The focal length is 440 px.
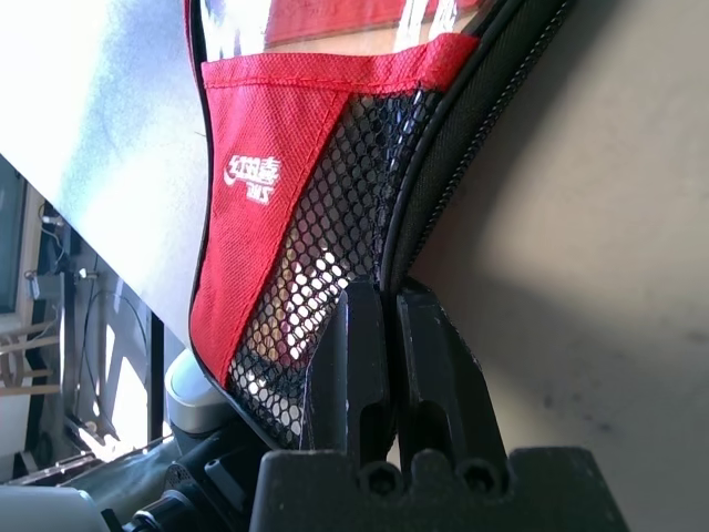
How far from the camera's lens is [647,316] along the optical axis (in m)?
0.111

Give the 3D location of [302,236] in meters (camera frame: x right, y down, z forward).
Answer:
(-0.014, -0.009, 0.137)

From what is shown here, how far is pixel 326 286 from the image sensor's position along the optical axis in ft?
0.435

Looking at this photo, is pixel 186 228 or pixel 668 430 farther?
pixel 186 228

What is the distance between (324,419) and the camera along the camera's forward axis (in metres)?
0.081

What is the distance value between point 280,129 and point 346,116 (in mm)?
26

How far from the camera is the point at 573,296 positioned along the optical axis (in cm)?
12.3

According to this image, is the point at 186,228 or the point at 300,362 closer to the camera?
the point at 300,362

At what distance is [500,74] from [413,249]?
4.8cm

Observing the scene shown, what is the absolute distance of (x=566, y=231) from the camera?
12.4 cm

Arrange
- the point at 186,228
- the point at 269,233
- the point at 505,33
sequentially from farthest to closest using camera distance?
1. the point at 186,228
2. the point at 269,233
3. the point at 505,33

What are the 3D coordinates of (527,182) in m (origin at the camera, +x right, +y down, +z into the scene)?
(0.054, -0.025, 0.130)

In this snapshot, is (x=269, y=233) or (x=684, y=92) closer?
(x=684, y=92)

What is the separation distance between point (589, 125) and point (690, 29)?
28 millimetres

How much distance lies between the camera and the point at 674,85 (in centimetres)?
10.7

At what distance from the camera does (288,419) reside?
143 millimetres

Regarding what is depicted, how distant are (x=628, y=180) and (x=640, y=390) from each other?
0.055 meters

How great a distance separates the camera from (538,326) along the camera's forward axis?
12.9cm

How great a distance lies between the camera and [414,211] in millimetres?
111

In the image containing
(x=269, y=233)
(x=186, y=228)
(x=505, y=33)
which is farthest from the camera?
(x=186, y=228)

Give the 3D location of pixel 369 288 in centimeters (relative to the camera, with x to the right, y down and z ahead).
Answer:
(0.5, 0.6, 11.2)

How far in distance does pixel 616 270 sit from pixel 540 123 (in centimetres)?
4.7
